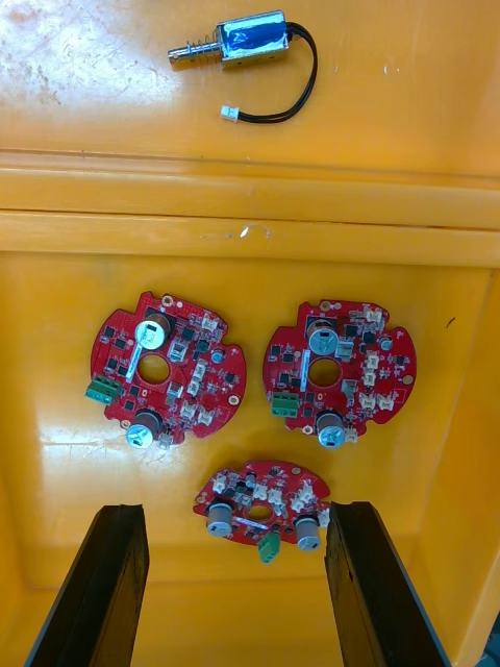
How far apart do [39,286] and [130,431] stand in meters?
0.096

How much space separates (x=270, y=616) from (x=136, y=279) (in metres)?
0.269

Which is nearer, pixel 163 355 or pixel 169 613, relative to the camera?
pixel 163 355

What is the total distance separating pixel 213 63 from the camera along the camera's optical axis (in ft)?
0.628

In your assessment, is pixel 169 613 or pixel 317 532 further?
pixel 169 613

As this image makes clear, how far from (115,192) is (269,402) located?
6.28 inches

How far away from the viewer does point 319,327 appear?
229 millimetres

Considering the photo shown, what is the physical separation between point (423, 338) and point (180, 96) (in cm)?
19.3

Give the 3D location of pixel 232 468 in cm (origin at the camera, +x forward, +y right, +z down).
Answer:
(27.9, -0.5, 9.9)

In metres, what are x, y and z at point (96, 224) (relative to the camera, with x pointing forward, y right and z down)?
(0.153, -0.054, -0.037)

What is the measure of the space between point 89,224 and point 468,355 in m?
0.236

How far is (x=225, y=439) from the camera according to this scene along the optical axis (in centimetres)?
26.9

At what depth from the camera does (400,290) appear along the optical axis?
0.239m

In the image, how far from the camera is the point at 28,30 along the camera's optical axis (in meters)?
0.182

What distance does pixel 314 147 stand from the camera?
208 mm

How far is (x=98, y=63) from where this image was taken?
188 millimetres

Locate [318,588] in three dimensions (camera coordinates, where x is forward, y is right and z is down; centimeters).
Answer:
(31.9, 6.2, 20.9)

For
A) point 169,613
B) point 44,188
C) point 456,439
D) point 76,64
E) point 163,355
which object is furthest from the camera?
point 169,613

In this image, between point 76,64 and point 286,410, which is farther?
point 286,410

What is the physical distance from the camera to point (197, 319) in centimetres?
22.6

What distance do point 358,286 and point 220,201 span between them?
0.115 m

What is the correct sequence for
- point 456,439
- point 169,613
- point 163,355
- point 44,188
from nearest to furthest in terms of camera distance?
point 44,188 < point 163,355 < point 456,439 < point 169,613

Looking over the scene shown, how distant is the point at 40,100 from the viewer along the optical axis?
0.631ft
